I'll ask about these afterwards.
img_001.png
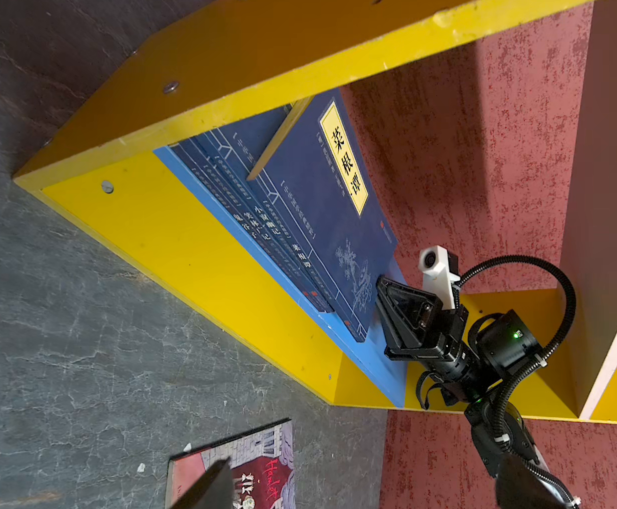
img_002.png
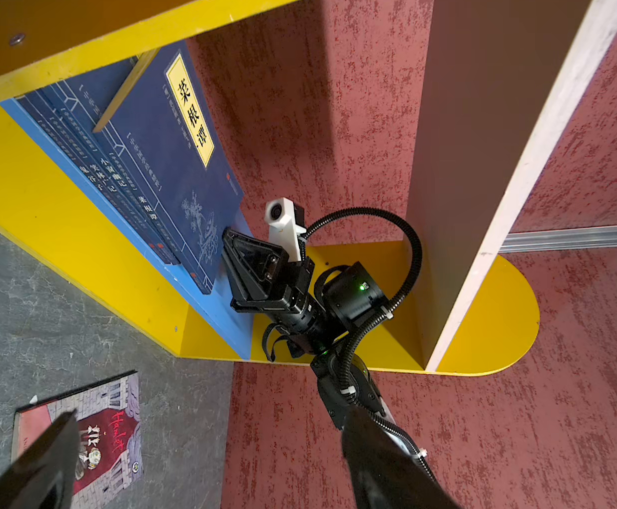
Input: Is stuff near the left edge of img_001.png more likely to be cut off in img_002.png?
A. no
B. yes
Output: B. yes
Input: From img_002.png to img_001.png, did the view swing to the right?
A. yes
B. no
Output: B. no
